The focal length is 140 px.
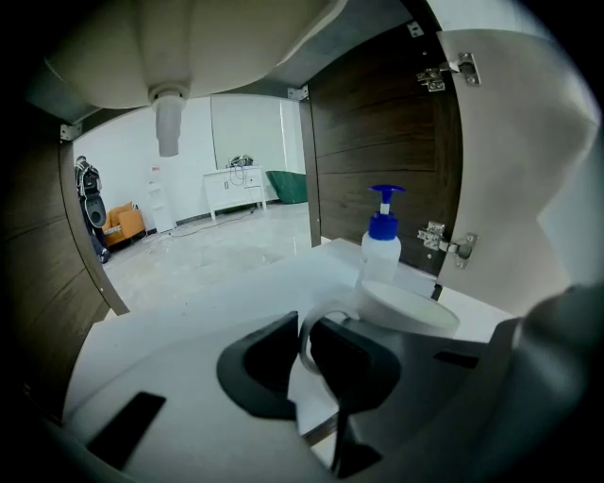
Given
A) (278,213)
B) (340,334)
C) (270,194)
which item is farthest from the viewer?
(270,194)

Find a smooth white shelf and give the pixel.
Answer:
(170,321)

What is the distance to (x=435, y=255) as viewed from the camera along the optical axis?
0.220 meters

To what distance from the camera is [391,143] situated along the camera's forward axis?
231 mm

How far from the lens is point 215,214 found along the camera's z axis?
2.930 meters

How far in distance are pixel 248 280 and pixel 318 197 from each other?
1.176ft

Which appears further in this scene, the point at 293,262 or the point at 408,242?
the point at 293,262

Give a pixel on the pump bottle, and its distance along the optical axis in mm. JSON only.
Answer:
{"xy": [381, 250], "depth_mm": 163}

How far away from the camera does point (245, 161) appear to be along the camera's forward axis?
109.29 inches

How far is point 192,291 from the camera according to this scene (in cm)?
63.0

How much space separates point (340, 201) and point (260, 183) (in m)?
3.045

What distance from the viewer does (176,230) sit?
2.229m

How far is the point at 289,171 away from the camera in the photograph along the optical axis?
3211 millimetres

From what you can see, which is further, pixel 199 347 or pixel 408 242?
pixel 408 242

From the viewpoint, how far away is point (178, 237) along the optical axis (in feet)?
5.692

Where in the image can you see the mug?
(408, 308)

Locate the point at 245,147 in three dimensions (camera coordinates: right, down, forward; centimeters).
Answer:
(-125.7, -211.2, 270.9)

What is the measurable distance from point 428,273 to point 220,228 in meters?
2.159

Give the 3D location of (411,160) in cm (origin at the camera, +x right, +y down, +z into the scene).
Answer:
(20.7, -15.6, 21.2)

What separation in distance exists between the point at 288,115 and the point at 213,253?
139.19 inches
